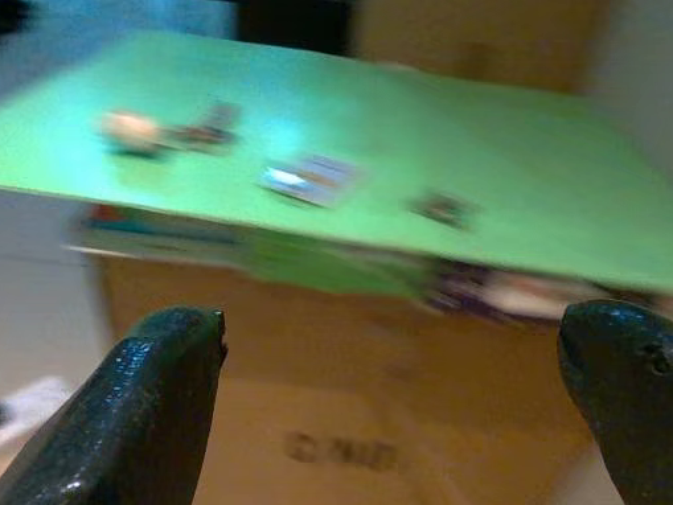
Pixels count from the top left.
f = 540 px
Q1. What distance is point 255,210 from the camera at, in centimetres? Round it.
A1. Depth: 34 centimetres.

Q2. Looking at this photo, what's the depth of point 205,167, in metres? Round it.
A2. Roughly 0.37 metres from the viewpoint.

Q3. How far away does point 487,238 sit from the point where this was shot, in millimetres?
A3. Depth: 349 millimetres.

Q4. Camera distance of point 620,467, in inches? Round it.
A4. 3 inches.

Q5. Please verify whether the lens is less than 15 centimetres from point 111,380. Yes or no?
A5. Yes.

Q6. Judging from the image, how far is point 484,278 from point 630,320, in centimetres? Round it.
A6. Roughly 27 centimetres in a straight line.

